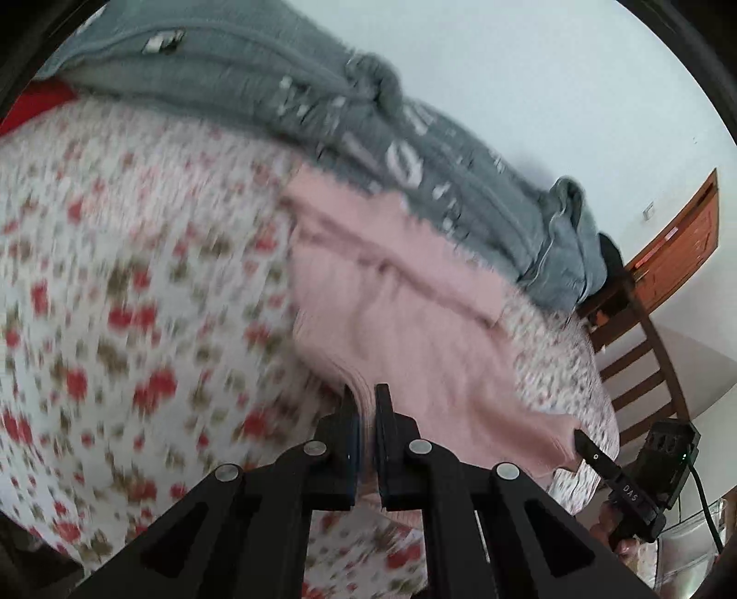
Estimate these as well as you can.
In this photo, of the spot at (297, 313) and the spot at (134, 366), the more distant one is the spot at (297, 313).
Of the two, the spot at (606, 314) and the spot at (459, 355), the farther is the spot at (606, 314).
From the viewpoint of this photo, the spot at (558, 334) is 0.71m away.
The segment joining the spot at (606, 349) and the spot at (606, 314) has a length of 0.15m.
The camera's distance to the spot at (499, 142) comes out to 0.70m.
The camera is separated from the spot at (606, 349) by 0.70m.
